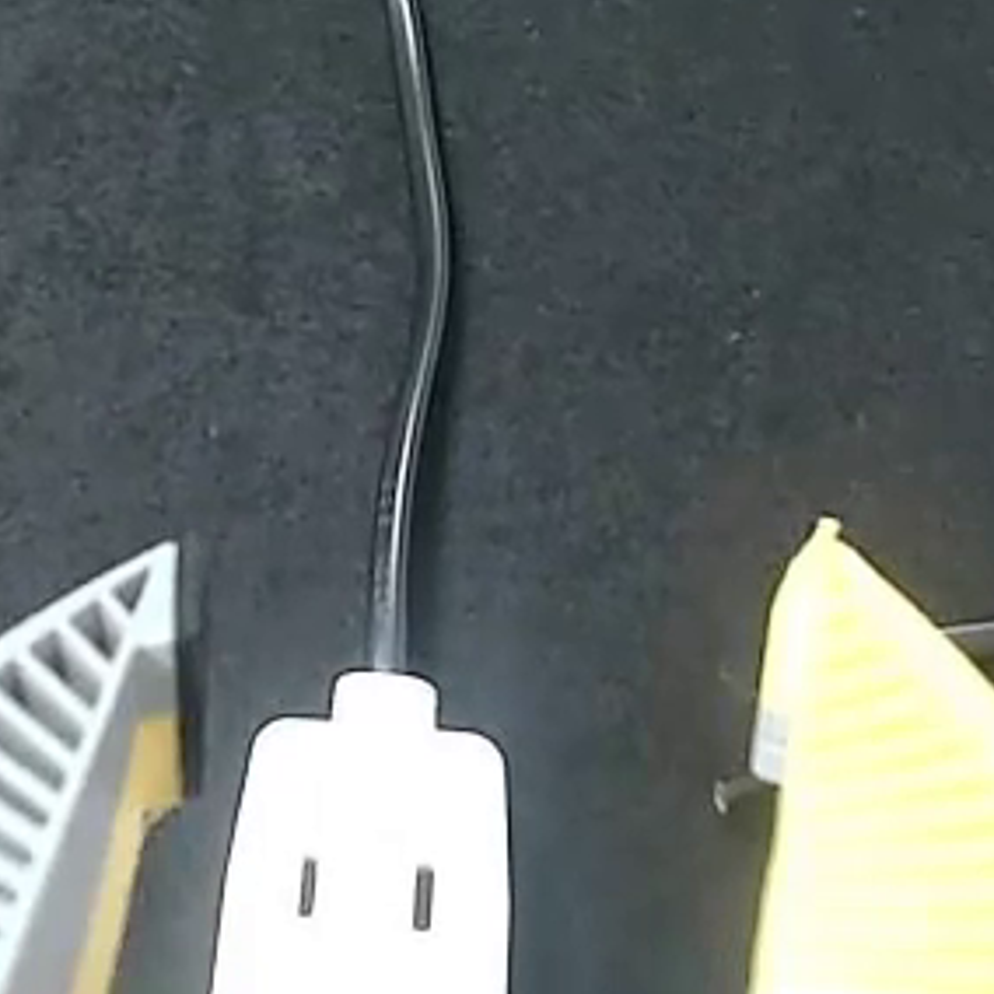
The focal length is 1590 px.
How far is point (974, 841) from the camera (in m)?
0.100
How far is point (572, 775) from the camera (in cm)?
18.4
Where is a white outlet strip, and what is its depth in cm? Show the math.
Location: (362, 929)
Edges: (222, 919), (509, 929)
Size in the image = √((509 − 222)² + (929 − 919)²) = 287 px
Actual size ≈ 2.9 cm
Depth = focal length × actual size / size in the image = 1590 × 2.9 / 287 = 16.1 cm
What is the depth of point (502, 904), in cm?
16.1
